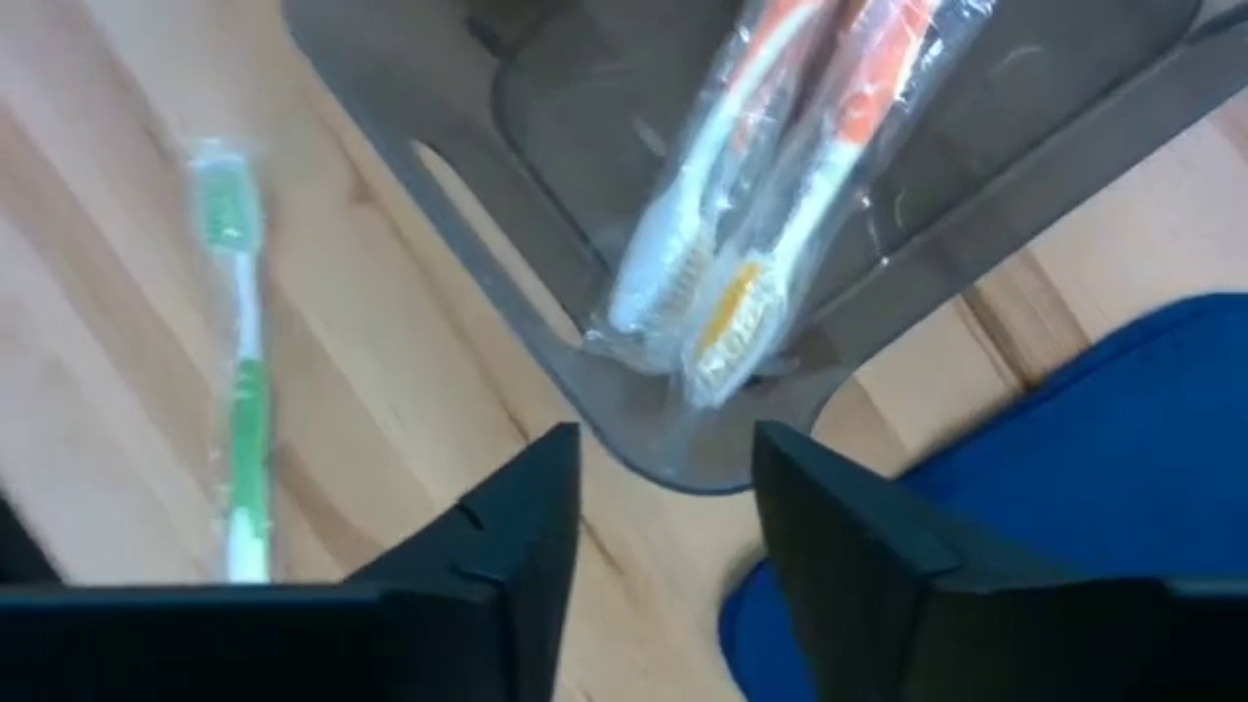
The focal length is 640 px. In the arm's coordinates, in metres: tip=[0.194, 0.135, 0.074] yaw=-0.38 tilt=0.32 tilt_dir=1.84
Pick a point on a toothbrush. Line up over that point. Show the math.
Toothbrush: pixel (227, 192)
Spot straight below the gripper: (712, 379)
Error right in the picture ≈ -0.155 m
Error up in the picture ≈ 0.057 m
Picture right, in the arm's axes = (cos(yaw), sin(yaw)) = (cos(-0.38), sin(-0.38)) = (0.929, -0.371)
Picture up, in the arm's axes = (-sin(yaw), cos(yaw)) = (0.371, 0.929)
Move = error right × picture right + error up × picture up = -0.155 × (0.929, -0.371) + 0.057 × (0.371, 0.929) = (-0.123, 0.110) m
Target = tip + move = (0.194, 0.135) + (-0.123, 0.110) = (0.071, 0.245) m
Length of the move = √((-0.123)² + 0.110²) = 0.165 m
Lined up to begin with (within 0.02 m)? 0.165 ≥ 0.02, so no
